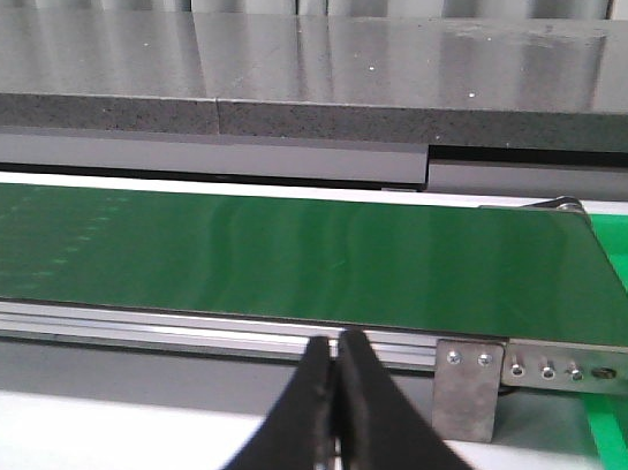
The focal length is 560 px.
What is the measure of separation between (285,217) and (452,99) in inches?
10.33

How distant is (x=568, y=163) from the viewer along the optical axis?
569 mm

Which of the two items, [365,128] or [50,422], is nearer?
[50,422]

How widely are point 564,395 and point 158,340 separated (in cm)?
22.5

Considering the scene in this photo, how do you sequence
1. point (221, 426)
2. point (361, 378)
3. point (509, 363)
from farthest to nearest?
1. point (221, 426)
2. point (509, 363)
3. point (361, 378)

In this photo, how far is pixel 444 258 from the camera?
35.3 centimetres

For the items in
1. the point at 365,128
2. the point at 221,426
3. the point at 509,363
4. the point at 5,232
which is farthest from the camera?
the point at 365,128

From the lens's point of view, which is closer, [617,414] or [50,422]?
[617,414]

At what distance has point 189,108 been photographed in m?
0.596

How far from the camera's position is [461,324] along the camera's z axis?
29.7cm

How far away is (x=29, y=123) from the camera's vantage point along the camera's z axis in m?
0.640

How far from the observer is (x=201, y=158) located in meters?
0.640

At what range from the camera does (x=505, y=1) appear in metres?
1.026

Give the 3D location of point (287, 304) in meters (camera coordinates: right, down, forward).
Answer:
(-0.015, 0.039, 0.318)

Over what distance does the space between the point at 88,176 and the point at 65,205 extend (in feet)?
0.788

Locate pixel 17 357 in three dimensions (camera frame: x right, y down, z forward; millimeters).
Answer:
(-200, 83, 397)

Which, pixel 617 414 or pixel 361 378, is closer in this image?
pixel 361 378

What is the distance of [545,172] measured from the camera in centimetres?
57.2

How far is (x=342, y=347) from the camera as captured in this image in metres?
0.106

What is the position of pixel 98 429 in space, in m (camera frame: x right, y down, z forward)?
(-0.125, 0.113, 0.341)

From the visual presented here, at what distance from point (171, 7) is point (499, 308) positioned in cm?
108.3

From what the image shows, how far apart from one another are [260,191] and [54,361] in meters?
0.282

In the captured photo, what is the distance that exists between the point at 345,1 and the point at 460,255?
843 mm
